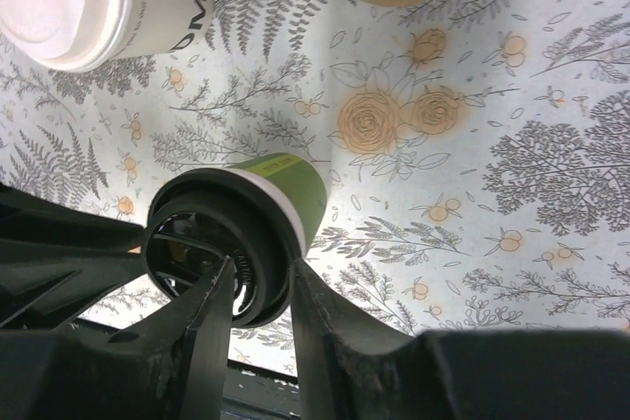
<question>depth of the white-lidded cup near column 72, row 34
[cm] Answer in a sentence.</question>
<answer>In camera coordinates, the white-lidded cup near column 72, row 34 has a depth of 17.8 centimetres.</answer>
<question>Which way is the white-lidded cup near column 72, row 34, left or right of the gripper jaws? Answer in a sentence.</question>
<answer>To line up with the white-lidded cup near column 72, row 34, the gripper must shift left.</answer>
